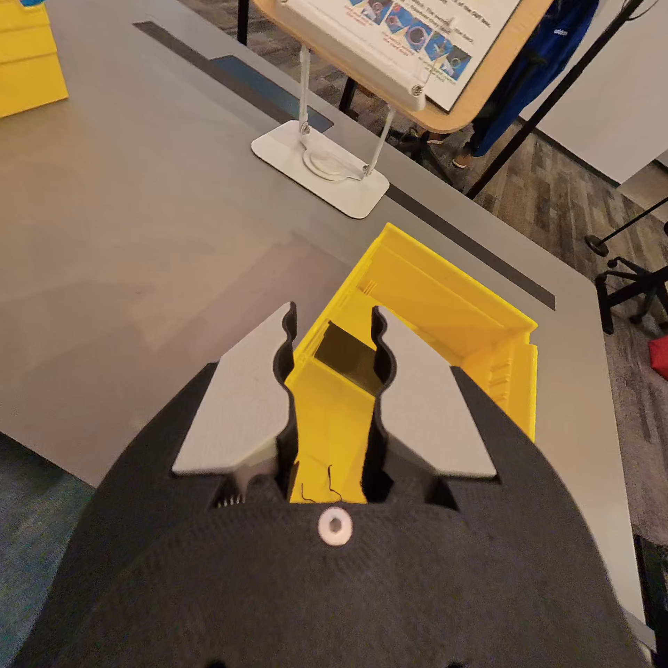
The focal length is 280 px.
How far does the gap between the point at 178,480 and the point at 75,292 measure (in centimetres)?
31.4

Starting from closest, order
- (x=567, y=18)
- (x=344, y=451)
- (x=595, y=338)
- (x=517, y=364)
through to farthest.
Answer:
(x=344, y=451), (x=517, y=364), (x=595, y=338), (x=567, y=18)

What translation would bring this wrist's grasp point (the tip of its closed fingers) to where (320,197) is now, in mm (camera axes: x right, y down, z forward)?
(-22, -210, 309)

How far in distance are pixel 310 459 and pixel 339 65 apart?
475 millimetres

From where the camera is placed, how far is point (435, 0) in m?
0.33

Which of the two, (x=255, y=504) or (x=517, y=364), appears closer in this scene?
(x=255, y=504)

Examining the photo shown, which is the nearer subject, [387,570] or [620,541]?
[387,570]

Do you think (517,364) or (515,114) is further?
(515,114)

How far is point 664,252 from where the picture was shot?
311.3 centimetres

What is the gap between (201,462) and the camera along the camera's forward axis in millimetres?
64

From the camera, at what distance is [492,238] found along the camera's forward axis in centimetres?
59.4

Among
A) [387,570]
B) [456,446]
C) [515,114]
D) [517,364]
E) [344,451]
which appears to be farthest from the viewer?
[515,114]

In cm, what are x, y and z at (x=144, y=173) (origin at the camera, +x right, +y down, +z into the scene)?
(-24.9, -21.2, 36.9)

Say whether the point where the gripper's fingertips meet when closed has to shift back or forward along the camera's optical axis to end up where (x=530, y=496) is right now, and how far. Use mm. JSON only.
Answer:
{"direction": "back", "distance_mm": 95}

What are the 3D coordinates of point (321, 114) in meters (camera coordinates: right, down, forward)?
(-0.026, -0.468, 0.598)

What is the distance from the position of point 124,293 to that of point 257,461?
307 millimetres

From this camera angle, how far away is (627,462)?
139.9cm

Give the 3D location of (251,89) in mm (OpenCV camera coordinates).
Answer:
(-162, -479, 550)

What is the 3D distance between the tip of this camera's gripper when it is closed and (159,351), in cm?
21.3

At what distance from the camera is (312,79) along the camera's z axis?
2.18m

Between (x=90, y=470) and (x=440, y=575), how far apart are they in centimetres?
27.7

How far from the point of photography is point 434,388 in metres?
0.08

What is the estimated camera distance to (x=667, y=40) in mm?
2619

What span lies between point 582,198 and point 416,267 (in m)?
3.97

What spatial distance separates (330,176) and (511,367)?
1.357ft

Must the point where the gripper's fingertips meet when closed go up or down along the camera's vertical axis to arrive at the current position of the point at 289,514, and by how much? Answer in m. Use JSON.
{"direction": "down", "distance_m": 0.048}

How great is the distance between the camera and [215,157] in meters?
0.43
